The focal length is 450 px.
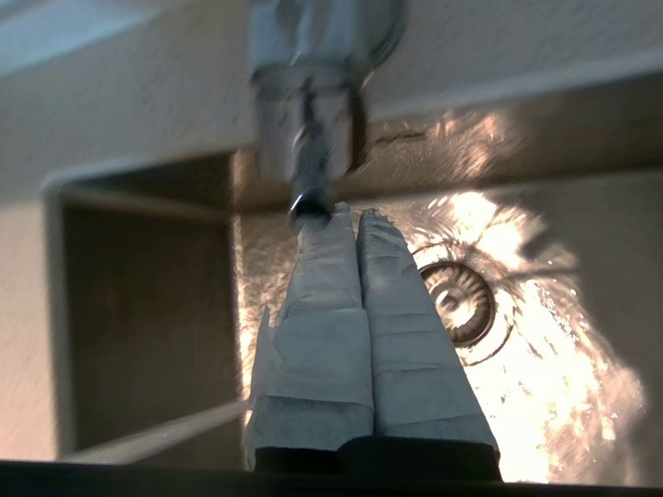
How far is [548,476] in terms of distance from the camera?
42.6cm

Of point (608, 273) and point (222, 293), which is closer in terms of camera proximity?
point (608, 273)

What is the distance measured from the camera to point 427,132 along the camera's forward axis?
249 millimetres

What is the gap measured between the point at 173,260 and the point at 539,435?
1.286ft

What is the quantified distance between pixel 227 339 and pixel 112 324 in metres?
0.157

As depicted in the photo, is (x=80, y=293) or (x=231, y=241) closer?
(x=80, y=293)

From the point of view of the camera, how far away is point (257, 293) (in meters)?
0.510

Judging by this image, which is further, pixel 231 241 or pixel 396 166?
pixel 231 241

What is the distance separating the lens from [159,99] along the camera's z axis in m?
0.260

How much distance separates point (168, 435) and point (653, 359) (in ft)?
1.451

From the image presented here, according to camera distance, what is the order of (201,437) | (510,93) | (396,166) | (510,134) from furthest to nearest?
(201,437)
(396,166)
(510,134)
(510,93)

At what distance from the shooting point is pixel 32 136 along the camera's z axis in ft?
1.037

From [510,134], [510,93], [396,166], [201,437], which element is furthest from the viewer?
[201,437]

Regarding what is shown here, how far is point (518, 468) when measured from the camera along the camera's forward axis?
0.425 meters

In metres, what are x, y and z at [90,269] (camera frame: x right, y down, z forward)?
(-0.204, 0.018, 0.363)

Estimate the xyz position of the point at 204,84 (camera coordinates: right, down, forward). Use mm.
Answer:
(-72, -92, 245)

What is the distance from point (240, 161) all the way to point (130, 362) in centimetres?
24.0

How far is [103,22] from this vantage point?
0.273 meters

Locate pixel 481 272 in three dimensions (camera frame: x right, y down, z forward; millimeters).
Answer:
(141, 23, 428)

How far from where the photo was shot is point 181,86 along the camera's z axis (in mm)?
253

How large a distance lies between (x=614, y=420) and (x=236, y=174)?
38.1 cm

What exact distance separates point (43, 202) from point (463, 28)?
1.015 feet

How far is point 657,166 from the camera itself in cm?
36.2
